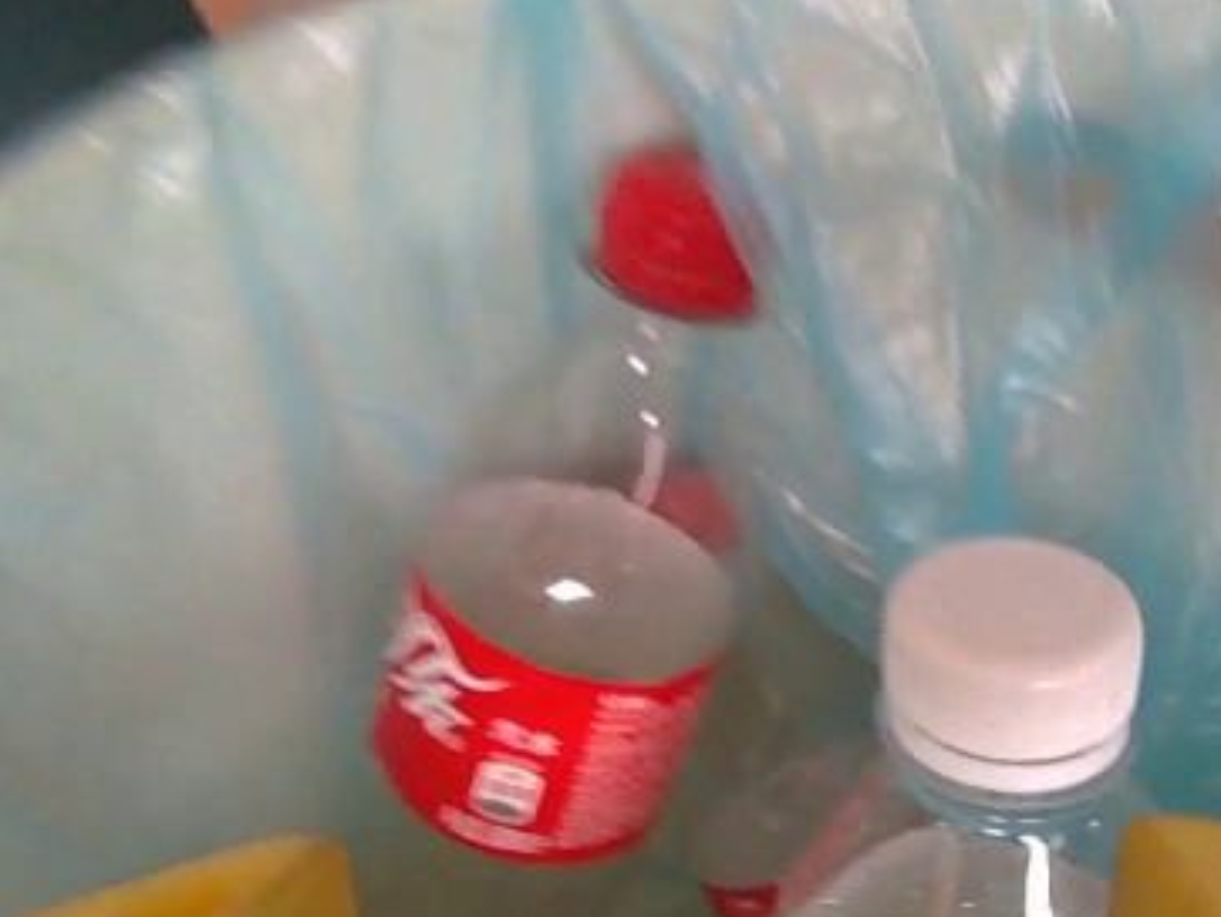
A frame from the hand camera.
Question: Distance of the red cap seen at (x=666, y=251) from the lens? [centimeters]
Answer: 21.0

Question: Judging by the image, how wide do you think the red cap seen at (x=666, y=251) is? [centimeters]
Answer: 2.2

